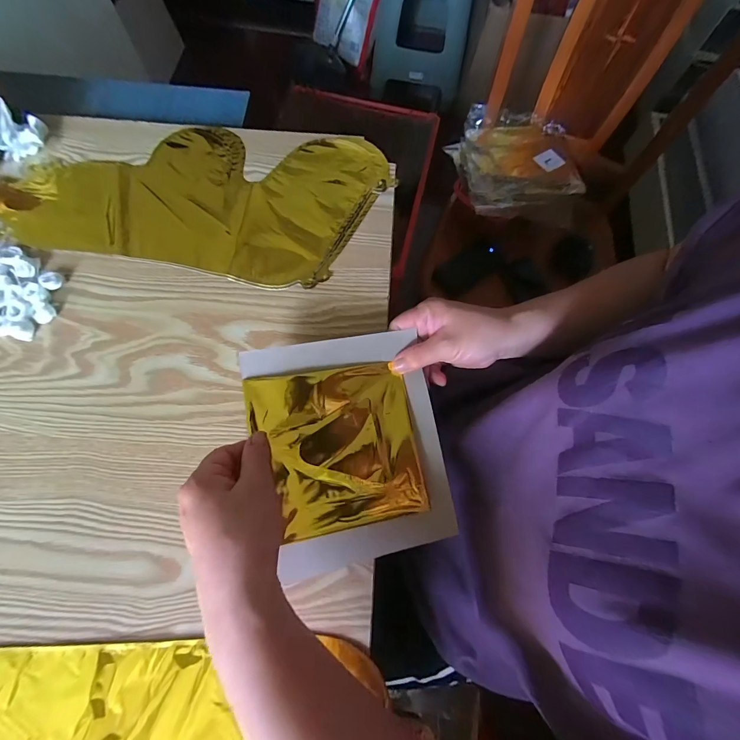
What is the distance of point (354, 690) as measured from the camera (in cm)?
21.7

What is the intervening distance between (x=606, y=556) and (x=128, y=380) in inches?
15.94

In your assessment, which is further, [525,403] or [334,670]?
[525,403]

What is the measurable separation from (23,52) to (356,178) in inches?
60.17

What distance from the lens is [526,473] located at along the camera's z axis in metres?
0.26

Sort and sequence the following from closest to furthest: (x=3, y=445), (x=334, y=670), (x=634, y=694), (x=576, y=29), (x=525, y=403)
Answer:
(x=634, y=694)
(x=334, y=670)
(x=525, y=403)
(x=3, y=445)
(x=576, y=29)

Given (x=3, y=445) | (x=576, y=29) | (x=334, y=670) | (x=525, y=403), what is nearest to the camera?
(x=334, y=670)

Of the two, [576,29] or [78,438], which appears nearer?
[78,438]

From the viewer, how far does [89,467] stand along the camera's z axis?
322 millimetres

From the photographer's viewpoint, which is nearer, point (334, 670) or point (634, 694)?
point (634, 694)

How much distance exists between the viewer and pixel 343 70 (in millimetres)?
1674

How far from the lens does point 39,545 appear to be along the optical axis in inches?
11.88

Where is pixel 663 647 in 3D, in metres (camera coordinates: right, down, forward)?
(0.128, 0.121, 0.155)

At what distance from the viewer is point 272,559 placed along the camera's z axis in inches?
8.59

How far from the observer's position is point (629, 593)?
0.564 feet

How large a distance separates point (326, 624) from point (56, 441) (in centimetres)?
29.3

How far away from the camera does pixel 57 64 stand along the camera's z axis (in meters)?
1.20

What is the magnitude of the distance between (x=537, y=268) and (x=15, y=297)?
924 mm

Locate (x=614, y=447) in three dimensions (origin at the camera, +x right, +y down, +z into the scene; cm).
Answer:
(14.2, 4.5, 20.6)

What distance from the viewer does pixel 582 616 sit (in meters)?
0.18

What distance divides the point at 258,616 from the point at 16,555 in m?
0.26

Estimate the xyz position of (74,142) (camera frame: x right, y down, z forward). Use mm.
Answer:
(-368, -283, 442)

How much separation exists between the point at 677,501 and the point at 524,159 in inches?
32.72
